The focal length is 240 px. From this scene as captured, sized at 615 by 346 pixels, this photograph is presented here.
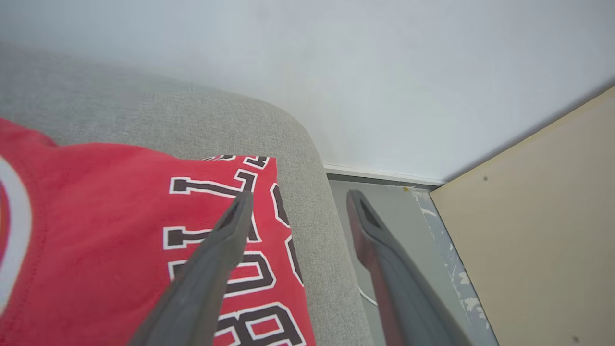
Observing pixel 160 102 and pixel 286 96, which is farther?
pixel 286 96

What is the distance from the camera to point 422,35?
36.5 cm

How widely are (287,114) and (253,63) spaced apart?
115mm

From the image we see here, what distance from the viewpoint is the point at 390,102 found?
472mm

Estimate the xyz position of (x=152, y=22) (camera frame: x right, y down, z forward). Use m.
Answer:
(-0.193, -0.210, 0.283)

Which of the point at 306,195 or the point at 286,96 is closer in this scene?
the point at 306,195

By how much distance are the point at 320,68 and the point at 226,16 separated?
155 mm

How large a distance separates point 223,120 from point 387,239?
0.724 feet

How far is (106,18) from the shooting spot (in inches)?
10.55

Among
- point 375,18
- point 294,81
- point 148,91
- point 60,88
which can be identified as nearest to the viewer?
point 60,88

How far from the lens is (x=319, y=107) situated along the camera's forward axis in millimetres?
452

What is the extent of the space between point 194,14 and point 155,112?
0.168m

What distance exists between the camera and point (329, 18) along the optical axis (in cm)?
32.2

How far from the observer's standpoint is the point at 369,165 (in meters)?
0.659

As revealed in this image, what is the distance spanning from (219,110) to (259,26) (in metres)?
0.152

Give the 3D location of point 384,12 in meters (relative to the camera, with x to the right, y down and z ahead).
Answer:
(0.108, -0.253, 0.326)

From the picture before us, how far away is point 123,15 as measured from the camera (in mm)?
270

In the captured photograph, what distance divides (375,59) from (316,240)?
0.331 metres

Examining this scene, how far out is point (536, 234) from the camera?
59.7 cm

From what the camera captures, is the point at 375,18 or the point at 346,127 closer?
the point at 375,18

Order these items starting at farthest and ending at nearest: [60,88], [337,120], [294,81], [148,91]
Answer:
[337,120], [294,81], [148,91], [60,88]

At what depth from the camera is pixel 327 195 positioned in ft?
0.857

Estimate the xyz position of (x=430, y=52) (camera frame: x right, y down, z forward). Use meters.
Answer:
(0.209, -0.235, 0.393)
